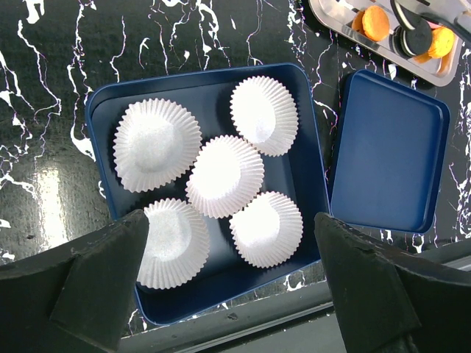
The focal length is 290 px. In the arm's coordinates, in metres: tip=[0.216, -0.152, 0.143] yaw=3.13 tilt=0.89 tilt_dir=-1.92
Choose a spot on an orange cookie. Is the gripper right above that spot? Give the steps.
Orange cookie: pixel (375, 20)
Going straight down, the gripper lands at: (186, 196)
Error right in the picture ≈ 0.230 m
Error up in the picture ≈ 0.204 m
Picture right, in the arm's axes = (cos(yaw), sin(yaw)) = (cos(3.13), sin(3.13)) = (-1.000, 0.012)
Picture up, in the arm's axes = (-sin(yaw), cos(yaw)) = (-0.012, -1.000)
Move = error right × picture right + error up × picture up = 0.230 × (-1.000, 0.012) + 0.204 × (-0.012, -1.000) = (-0.232, -0.201) m
Goal = tip + move = (0.216, -0.152) + (-0.232, -0.201) = (-0.016, -0.353) m
Distance to move = √((-0.232)² + (-0.201)²) = 0.307 m
Lined up (within 0.02 m)? 0.307 ≥ 0.02, so no
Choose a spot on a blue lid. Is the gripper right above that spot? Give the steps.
Blue lid: pixel (393, 126)
Going straight down, the gripper lands at: (186, 196)
Error right in the picture ≈ 0.279 m
Error up in the picture ≈ 0.081 m
Picture right, in the arm's axes = (cos(yaw), sin(yaw)) = (cos(3.13), sin(3.13)) = (-1.000, 0.012)
Picture up, in the arm's axes = (-sin(yaw), cos(yaw)) = (-0.012, -1.000)
Move = error right × picture right + error up × picture up = 0.279 × (-1.000, 0.012) + 0.081 × (-0.012, -1.000) = (-0.280, -0.078) m
Goal = tip + move = (0.216, -0.152) + (-0.280, -0.078) = (-0.064, -0.230) m
Distance to move = √((-0.280)² + (-0.078)²) = 0.291 m
Lined up (within 0.02 m)? 0.291 ≥ 0.02, so no
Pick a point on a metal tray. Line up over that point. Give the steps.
Metal tray: pixel (335, 14)
Going straight down, the gripper lands at: (186, 196)
Error right in the picture ≈ 0.179 m
Error up in the picture ≈ 0.204 m
Picture right, in the arm's axes = (cos(yaw), sin(yaw)) = (cos(3.13), sin(3.13)) = (-1.000, 0.012)
Picture up, in the arm's axes = (-sin(yaw), cos(yaw)) = (-0.012, -1.000)
Move = error right × picture right + error up × picture up = 0.179 × (-1.000, 0.012) + 0.204 × (-0.012, -1.000) = (-0.181, -0.202) m
Goal = tip + move = (0.216, -0.152) + (-0.181, -0.202) = (0.035, -0.354) m
Distance to move = √((-0.181)² + (-0.202)²) = 0.271 m
Lined up already (within 0.02 m)? 0.271 ≥ 0.02, so no
